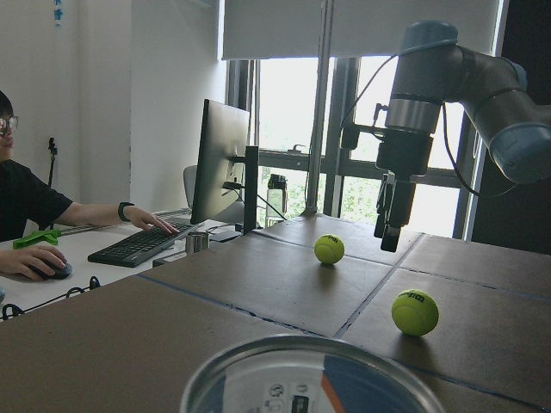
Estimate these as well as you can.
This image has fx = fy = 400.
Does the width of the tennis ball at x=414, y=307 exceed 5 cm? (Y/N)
Y.
